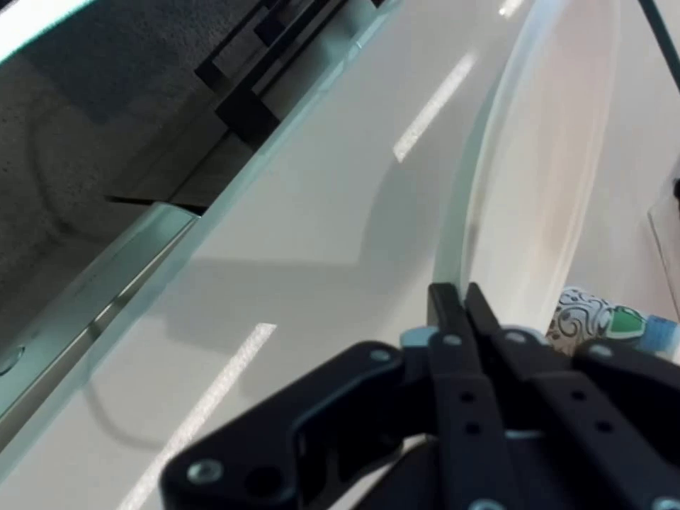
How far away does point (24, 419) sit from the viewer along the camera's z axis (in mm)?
306

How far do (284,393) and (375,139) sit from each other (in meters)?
0.28

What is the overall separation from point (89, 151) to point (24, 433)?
91.3 centimetres

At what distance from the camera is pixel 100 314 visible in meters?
0.34

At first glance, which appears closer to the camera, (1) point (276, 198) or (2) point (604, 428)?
(2) point (604, 428)

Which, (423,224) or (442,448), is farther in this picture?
(423,224)

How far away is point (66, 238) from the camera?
3.555 feet

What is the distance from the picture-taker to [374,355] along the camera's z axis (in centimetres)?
12.0

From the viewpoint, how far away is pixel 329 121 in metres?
0.34

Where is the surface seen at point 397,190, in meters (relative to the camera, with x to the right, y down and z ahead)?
(0.042, -0.047, 0.374)

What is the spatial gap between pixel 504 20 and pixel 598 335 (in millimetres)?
266

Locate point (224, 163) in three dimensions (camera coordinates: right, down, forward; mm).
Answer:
(-107, -85, 489)

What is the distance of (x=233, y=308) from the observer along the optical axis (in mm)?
328

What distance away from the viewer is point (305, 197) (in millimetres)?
340

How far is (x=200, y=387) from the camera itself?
323mm

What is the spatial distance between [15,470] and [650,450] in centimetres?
30.9

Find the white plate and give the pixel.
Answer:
(544, 163)
